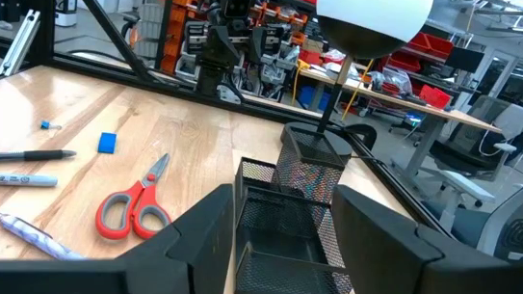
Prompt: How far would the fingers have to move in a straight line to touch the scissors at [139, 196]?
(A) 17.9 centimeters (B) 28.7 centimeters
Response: B

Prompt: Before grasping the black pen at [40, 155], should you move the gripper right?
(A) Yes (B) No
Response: B

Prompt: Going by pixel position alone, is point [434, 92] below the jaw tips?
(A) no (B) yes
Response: A

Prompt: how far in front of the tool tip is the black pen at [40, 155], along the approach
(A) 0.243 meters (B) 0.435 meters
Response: A

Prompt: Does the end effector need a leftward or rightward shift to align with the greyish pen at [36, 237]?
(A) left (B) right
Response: A

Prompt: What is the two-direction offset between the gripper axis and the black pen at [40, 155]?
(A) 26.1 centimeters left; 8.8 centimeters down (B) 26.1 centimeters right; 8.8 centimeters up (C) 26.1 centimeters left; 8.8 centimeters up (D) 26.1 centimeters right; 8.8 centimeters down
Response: A

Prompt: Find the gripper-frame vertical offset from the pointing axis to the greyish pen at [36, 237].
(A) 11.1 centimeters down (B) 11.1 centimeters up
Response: A

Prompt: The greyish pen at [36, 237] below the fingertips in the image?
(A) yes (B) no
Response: A

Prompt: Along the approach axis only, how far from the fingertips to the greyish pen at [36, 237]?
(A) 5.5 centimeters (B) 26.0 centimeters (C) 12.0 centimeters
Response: C

